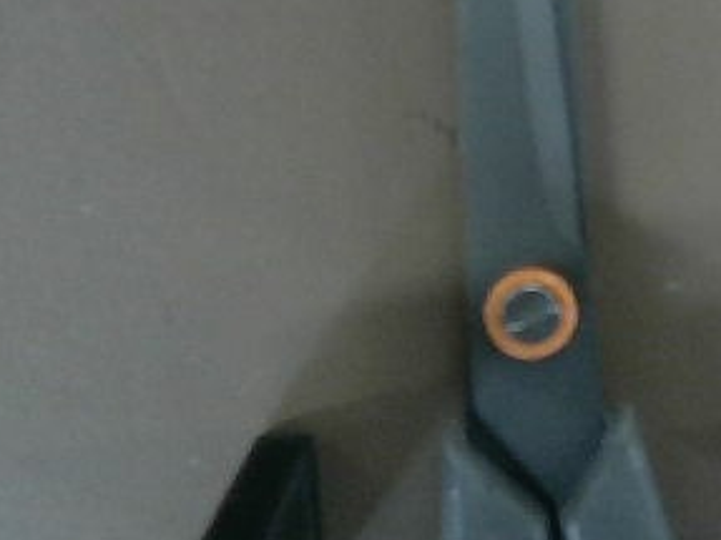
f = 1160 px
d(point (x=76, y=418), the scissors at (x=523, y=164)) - 2.3 inches
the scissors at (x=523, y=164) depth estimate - 5.2 inches
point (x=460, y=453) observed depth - 5.5 inches
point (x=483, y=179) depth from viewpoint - 5.2 inches
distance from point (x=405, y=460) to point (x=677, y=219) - 1.7 inches
